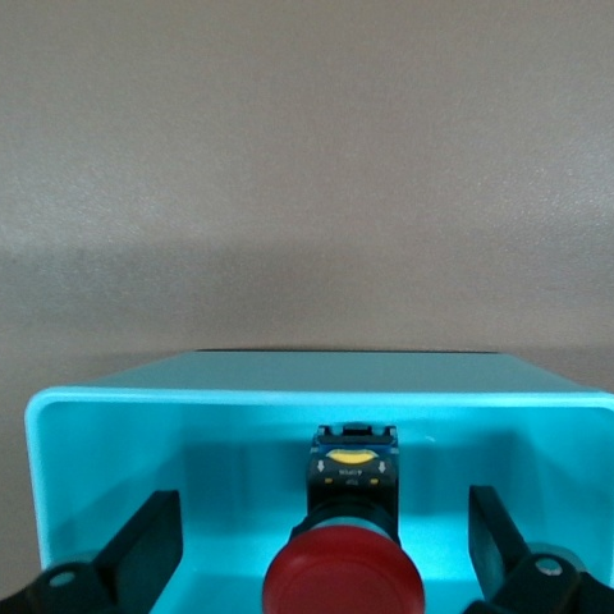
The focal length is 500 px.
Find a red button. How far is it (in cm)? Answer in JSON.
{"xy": [333, 569], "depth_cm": 11.0}
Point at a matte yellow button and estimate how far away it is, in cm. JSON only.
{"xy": [347, 457], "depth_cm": 14.6}
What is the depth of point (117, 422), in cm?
14.5
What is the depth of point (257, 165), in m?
0.175
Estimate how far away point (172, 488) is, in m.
0.181
